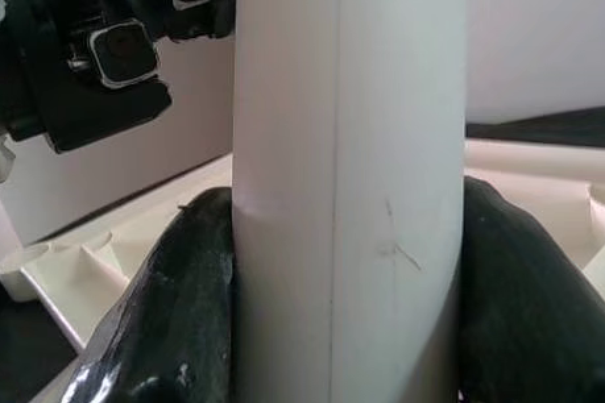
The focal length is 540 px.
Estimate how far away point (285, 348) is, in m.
0.07
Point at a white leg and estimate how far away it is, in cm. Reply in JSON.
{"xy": [349, 73], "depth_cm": 6.8}
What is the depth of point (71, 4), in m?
0.10
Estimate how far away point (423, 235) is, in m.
0.07
